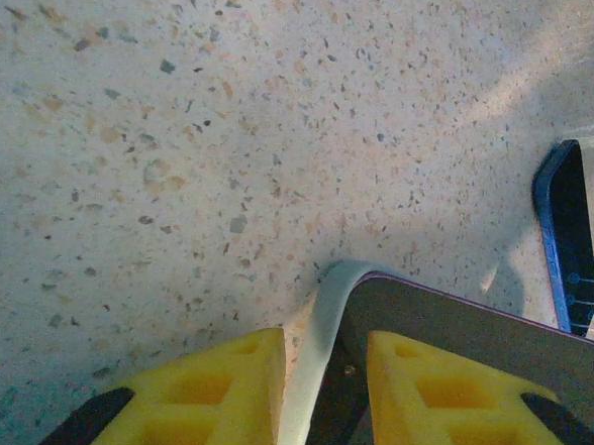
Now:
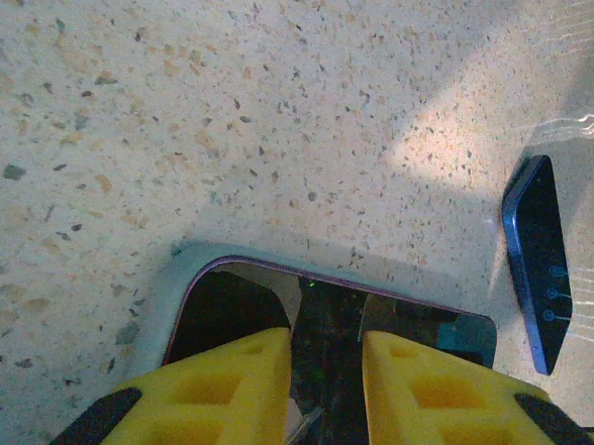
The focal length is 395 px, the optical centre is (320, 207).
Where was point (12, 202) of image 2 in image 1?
[165, 91]
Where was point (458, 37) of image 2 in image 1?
[499, 19]
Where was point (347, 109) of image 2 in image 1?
[409, 65]
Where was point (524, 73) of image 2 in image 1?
[555, 62]
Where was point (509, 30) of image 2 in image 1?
[542, 20]
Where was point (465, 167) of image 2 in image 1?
[503, 139]
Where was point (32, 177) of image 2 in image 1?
[179, 73]
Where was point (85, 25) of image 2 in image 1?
out of view
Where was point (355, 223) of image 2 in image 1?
[413, 170]
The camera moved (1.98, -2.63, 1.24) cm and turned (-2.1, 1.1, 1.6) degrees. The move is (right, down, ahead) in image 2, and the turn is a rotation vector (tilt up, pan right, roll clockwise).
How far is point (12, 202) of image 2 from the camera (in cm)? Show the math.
Same point in image 1: (165, 91)
Lens distortion: small
Corrected for the turn = (165, 91) rotated by (2.1, -1.1, -1.6) degrees = (151, 79)
Shift in x = 151 - 12 = 139 px
Pixels from centre = 151 - 320 = -169 px
Depth = (focal length * move right - pixels from centre * move ahead) / shift = (395 * 1.98 - (-169) * 1.24) / 139 = (782.1 - (-209.56)) / 139 = 991.66 / 139 = 7.1 cm
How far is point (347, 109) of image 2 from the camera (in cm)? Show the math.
Same point in image 1: (409, 65)
Lens distortion: small
Corrected for the turn = (409, 65) rotated by (2.1, -1.1, -1.6) degrees = (398, 47)
Shift in y = 47 - 109 = -62 px
Pixels from centre = 47 - 207 = -160 px
Depth = (focal length * move down - pixels from centre * move ahead) / shift = (395 * (-2.63) - (-160) * 1.24) / (-62) = (-1038.85 - (-198.4)) / (-62) = -840.45 / (-62) = 13.6 cm
